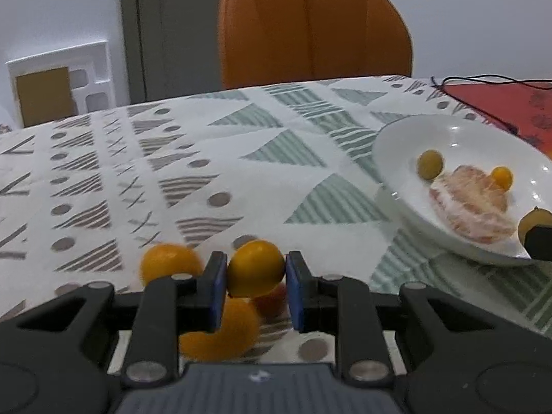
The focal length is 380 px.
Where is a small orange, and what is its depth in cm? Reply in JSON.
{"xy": [255, 269], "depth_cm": 13.3}
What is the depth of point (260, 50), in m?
0.678
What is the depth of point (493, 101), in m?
0.535
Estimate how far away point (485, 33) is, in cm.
87.4
